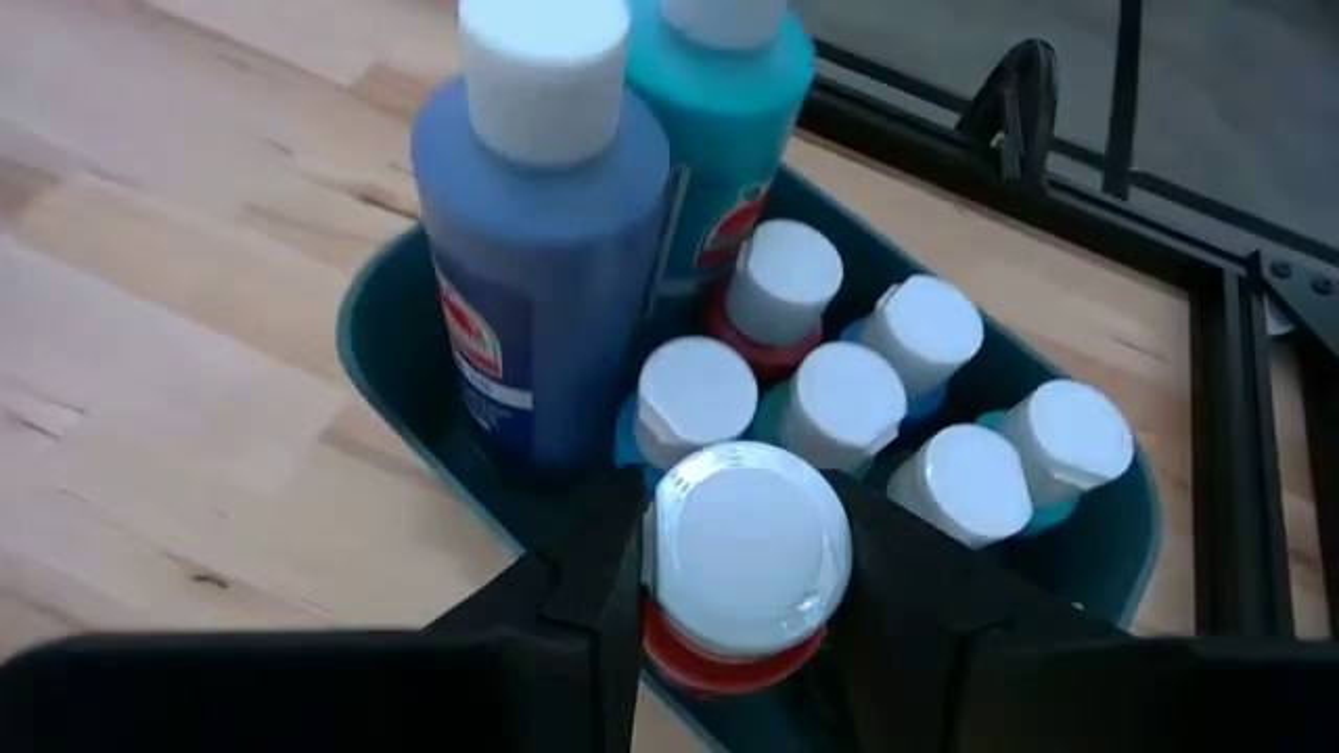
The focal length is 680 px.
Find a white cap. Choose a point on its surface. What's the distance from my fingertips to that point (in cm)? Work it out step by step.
Where the fingertips would meet: pixel (736, 495), depth ≈ 10.9 cm
White cap: pixel (547, 49), depth ≈ 10.3 cm
Ahead = object depth − fingertip depth = 10.3 − 10.9 = -0.6 cm
Right of the fingertips ≈ -2.9 cm
Down from the fingertips ≈ -6.9 cm
Total distance = √(ahead² + right² + down²) = √((-0.6)² + (-2.9)² + (-6.9)²) = 7.5 cm
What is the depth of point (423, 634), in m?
0.04
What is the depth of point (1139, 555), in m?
0.18
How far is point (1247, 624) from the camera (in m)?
0.24
